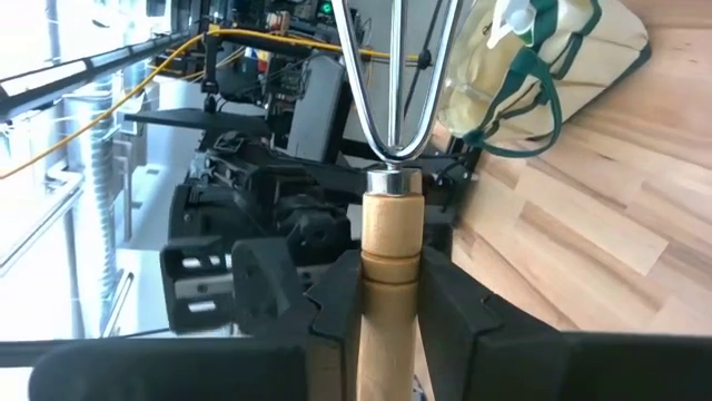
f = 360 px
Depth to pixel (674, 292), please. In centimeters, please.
Estimated at 33.2cm.
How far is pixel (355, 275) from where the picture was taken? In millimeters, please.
84mm or so.
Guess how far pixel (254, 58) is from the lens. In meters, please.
Estimated at 3.533m.
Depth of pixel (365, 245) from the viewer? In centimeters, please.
9.8cm.
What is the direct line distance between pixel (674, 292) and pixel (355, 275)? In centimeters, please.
Approximately 39.5cm.
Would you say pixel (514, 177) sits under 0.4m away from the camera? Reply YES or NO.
NO
